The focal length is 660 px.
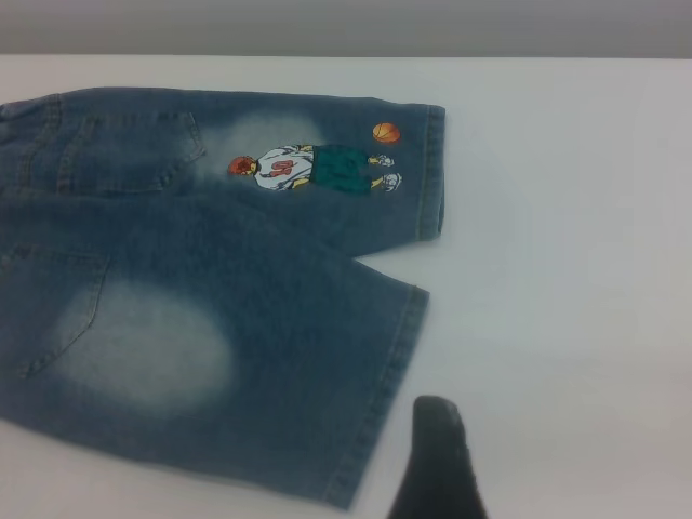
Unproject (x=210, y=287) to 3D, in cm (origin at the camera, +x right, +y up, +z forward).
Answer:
(-10.5, -1.7, 53.1)

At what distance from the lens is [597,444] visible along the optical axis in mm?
430

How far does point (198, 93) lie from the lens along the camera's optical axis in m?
0.697

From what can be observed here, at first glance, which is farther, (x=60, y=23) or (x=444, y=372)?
(x=60, y=23)

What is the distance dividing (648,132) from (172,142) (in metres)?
0.451

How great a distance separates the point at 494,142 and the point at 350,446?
12.85 inches

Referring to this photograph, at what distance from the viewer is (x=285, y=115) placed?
2.182 feet

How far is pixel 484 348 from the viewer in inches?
19.00

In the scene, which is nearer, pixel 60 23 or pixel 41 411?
pixel 41 411

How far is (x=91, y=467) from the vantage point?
45.3 centimetres

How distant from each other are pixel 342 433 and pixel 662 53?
22.75 inches

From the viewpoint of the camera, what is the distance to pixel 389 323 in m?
0.501

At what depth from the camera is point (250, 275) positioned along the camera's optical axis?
0.536 metres

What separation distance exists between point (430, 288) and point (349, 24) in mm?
398

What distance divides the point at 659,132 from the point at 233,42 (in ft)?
1.631

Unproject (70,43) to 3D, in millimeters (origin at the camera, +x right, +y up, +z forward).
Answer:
(-346, 285, 852)

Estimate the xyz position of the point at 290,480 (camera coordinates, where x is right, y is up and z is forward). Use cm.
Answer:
(-3.3, -14.1, 43.3)

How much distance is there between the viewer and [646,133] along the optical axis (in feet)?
1.993

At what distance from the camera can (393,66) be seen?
2.333ft

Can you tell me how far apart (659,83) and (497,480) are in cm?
44.4
